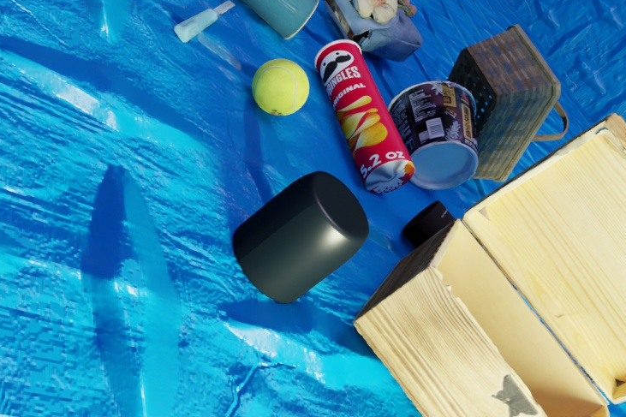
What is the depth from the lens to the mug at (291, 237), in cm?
71.6
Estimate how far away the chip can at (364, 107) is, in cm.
104.7
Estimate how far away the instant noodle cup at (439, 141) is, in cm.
114.1
